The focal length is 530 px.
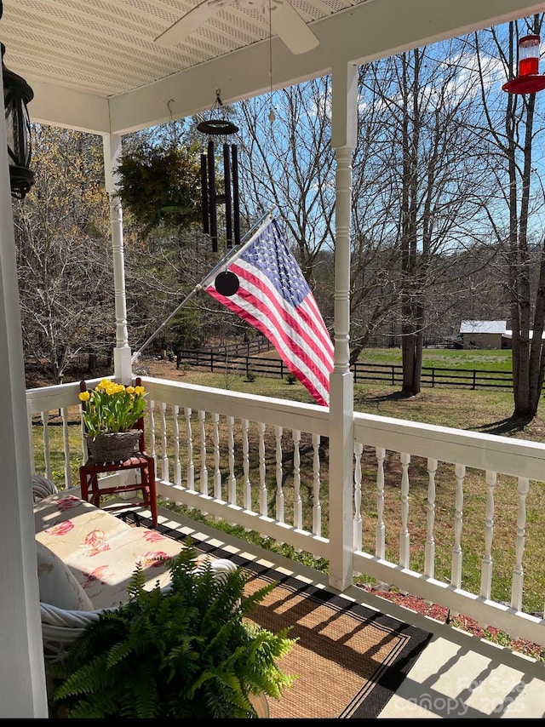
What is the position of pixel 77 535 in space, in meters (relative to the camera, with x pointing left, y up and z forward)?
(0.88, -0.77, 2.38)

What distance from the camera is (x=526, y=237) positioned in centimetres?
581

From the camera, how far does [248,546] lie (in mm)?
3273

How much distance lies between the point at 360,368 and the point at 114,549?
5263mm

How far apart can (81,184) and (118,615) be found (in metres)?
7.54

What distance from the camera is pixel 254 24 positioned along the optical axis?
265cm

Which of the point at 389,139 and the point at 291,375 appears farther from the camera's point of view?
the point at 291,375

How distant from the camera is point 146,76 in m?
3.37

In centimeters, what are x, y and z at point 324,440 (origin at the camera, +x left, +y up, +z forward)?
(-71, -107, 734)

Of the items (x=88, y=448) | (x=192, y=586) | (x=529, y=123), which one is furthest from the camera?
(x=529, y=123)

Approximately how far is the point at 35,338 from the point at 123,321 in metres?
4.34

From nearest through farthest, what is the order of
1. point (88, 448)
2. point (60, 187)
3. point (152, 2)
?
point (152, 2) → point (88, 448) → point (60, 187)

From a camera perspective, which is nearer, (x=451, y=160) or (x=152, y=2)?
(x=152, y=2)

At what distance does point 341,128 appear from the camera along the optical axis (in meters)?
2.61

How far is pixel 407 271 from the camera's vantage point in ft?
20.4

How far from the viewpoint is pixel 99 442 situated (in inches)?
130

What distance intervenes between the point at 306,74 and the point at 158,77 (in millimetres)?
1196

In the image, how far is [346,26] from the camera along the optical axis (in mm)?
2500

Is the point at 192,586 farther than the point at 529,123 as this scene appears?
No

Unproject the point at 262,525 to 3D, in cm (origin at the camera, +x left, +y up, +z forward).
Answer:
(6, -100, 327)

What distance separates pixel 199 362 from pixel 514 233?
4.76m

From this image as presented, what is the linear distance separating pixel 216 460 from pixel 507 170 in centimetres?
463

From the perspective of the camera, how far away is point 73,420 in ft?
27.7
